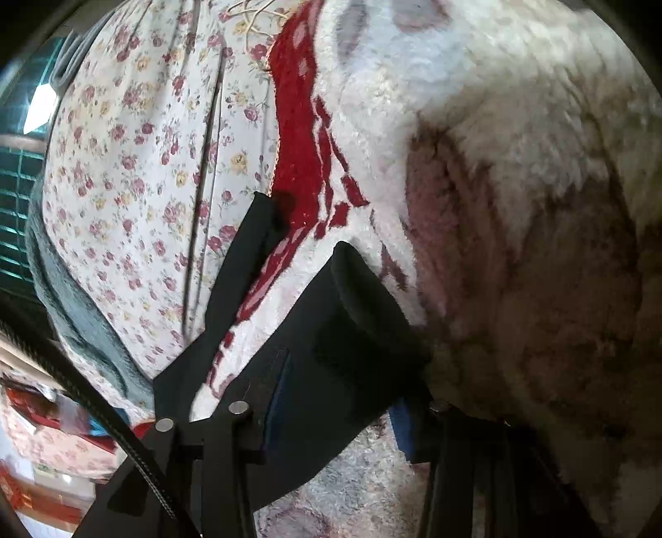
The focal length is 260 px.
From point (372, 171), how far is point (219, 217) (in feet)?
0.847

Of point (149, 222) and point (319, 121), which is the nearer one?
point (319, 121)

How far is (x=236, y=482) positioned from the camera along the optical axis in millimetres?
45

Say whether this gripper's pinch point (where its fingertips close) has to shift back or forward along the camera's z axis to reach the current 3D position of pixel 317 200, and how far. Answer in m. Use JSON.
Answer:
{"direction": "forward", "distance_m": 0.081}

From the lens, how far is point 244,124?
9.30 inches

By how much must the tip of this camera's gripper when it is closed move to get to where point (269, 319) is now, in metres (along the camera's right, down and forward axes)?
(-0.053, -0.015, 0.074)

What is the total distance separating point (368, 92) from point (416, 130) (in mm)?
31

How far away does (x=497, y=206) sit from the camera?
46 millimetres

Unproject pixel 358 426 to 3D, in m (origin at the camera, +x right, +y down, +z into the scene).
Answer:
(0.012, 0.062, 0.108)

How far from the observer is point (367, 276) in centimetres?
13.7

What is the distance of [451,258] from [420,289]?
0.128 ft

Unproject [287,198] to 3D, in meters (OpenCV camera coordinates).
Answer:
(-0.049, -0.101, 0.256)

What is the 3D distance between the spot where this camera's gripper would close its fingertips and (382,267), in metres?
0.058

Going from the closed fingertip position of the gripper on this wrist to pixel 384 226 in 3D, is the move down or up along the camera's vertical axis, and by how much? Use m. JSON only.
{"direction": "up", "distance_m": 0.072}

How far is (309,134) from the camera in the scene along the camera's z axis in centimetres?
17.6

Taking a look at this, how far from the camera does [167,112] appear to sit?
246mm

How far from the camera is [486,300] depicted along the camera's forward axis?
6.5 cm

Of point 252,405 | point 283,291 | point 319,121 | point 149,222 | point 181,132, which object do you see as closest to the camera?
point 252,405

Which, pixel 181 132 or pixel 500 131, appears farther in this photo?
pixel 181 132

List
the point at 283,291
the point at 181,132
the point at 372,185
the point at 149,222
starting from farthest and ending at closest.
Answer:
the point at 149,222 > the point at 181,132 > the point at 283,291 > the point at 372,185

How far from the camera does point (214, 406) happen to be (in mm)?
242

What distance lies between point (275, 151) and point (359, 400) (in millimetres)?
272

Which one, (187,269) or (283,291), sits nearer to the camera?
(283,291)

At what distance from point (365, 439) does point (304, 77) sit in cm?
21.1

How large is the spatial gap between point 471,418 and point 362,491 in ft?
0.223

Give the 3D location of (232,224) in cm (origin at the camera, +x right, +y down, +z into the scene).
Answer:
(-13.2, -9.1, 31.0)

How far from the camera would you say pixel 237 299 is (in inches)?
10.90
